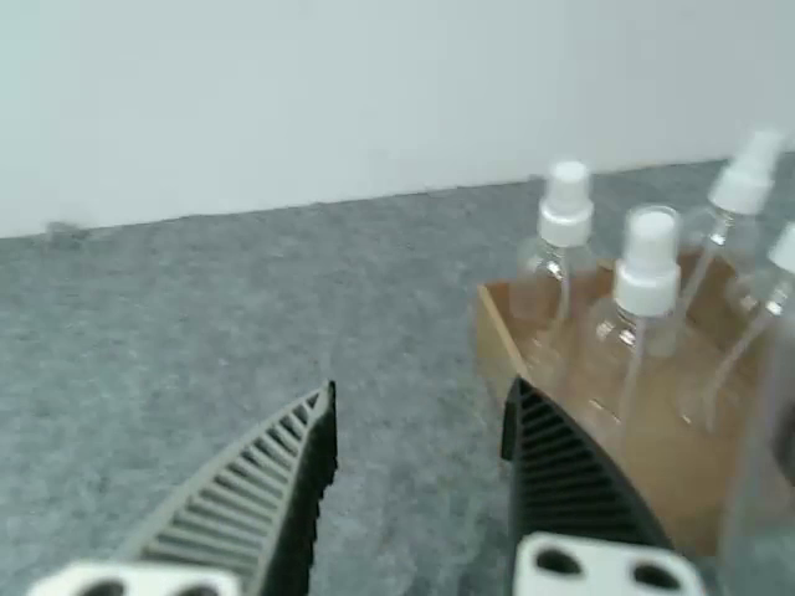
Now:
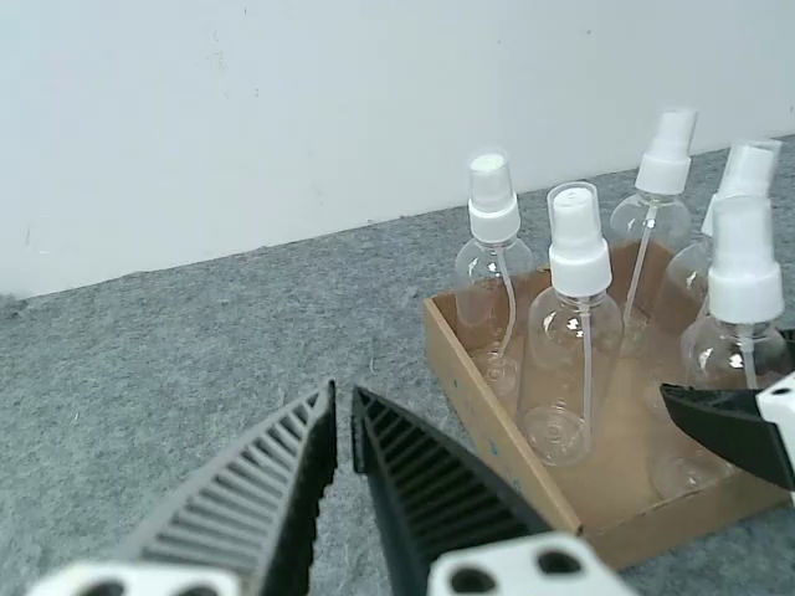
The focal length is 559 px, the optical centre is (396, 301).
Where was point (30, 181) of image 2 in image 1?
[102, 119]
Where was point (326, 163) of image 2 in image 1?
[391, 128]
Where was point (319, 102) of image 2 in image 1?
[393, 66]
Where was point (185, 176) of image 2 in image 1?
[251, 128]
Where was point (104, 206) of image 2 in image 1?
[171, 150]
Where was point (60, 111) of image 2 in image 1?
[136, 52]
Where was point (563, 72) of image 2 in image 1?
[649, 57]
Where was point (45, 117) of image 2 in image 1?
[121, 57]
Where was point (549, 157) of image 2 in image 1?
[619, 142]
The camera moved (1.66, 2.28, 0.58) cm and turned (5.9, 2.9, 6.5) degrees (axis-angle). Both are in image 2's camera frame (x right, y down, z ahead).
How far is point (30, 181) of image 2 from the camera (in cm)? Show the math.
Match in image 1: (102, 119)
Lens distortion: small
With the camera's turn undone = (102, 119) rotated by (-5.9, -2.9, -6.5) degrees = (57, 212)
Disparity in y = 212 - 181 = 31 px
Pixels from centre = 212 - 301 = -89 px
Depth = (focal length · move down - pixels from centre · move ahead) / disparity = (559 · 2.28 - (-89) · 0.58) / 31 = (1274.52 - (-51.62)) / 31 = 1326.14 / 31 = 42.8 cm
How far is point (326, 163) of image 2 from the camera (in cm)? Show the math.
Match in image 1: (391, 128)
Lens distortion: small
With the camera's turn undone = (391, 128) rotated by (-5.9, -2.9, -6.5) degrees = (347, 192)
Disparity in y = 192 - 163 = 29 px
Pixels from centre = 192 - 301 = -109 px
Depth = (focal length · move down - pixels from centre · move ahead) / disparity = (559 · 2.28 - (-109) · 0.58) / 29 = (1274.52 - (-63.22)) / 29 = 1337.74 / 29 = 46.1 cm
